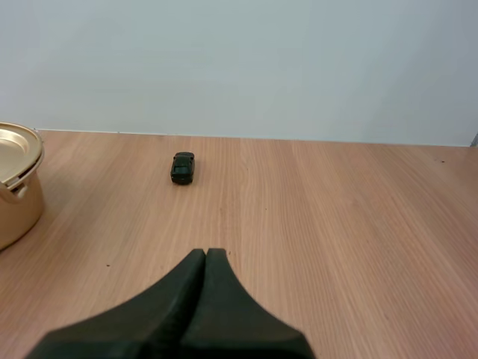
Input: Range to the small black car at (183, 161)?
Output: approximately 379 millimetres
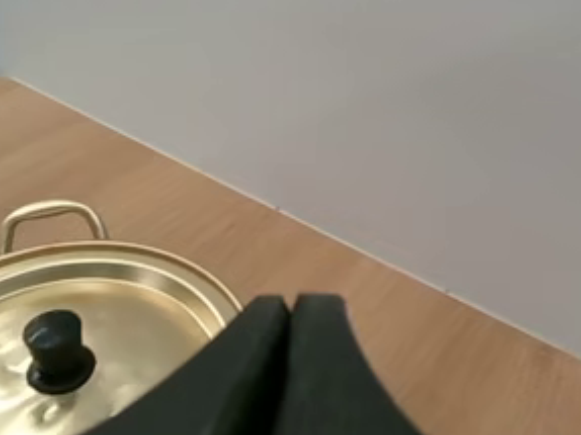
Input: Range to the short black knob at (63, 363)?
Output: approximately 320 millimetres
